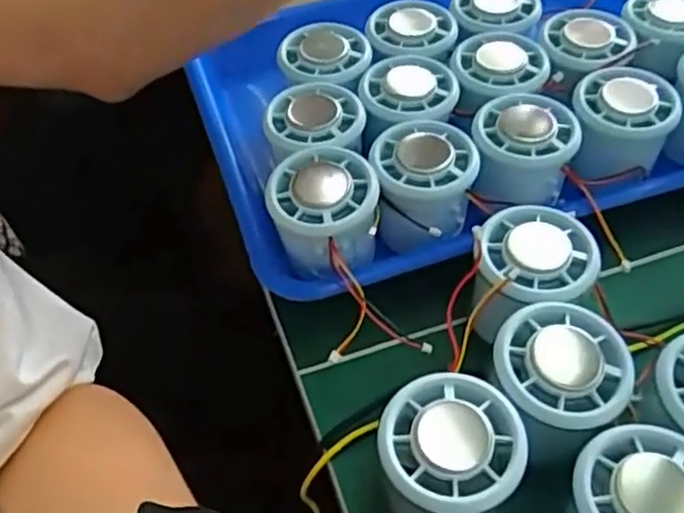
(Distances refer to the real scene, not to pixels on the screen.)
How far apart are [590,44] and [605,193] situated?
0.317 ft

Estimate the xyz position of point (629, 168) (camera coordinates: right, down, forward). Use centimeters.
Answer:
(15.6, -4.8, 39.0)

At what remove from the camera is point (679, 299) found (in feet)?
1.263

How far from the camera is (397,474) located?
273 millimetres

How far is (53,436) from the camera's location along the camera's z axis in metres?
0.301

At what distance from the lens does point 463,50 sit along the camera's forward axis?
0.427m

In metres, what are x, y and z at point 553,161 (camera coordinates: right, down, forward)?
(0.109, -0.049, 0.371)

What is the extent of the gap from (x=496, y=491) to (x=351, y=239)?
0.478 feet

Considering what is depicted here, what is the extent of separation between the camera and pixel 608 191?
0.387 m

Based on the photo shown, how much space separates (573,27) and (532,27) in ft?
0.086

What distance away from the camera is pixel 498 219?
0.350 metres

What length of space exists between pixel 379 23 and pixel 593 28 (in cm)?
12.8

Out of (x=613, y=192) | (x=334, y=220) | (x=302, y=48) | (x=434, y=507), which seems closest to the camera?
(x=434, y=507)

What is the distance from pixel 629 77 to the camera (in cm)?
40.7

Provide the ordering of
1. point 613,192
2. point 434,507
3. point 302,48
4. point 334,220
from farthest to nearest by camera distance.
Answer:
1. point 302,48
2. point 613,192
3. point 334,220
4. point 434,507

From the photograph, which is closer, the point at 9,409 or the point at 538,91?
the point at 9,409

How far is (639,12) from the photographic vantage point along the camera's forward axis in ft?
1.433

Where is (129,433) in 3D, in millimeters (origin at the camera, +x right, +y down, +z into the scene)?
(-94, 78, 317)

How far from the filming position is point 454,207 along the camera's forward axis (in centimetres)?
37.3

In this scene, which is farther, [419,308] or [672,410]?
[419,308]

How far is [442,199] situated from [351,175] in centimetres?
4.8

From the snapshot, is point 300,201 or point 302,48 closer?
point 300,201

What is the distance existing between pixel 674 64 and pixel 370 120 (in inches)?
7.10
